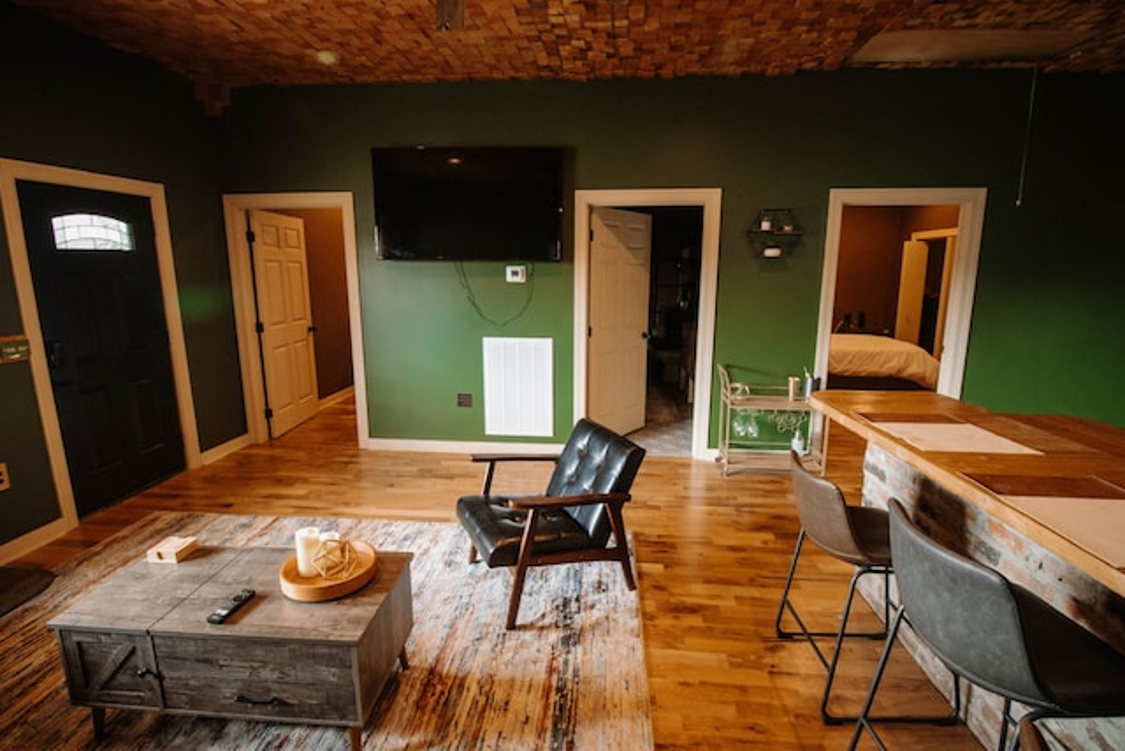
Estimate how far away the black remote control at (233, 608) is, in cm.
169.7
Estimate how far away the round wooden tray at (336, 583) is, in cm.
174.5
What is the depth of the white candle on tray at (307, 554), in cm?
179.9
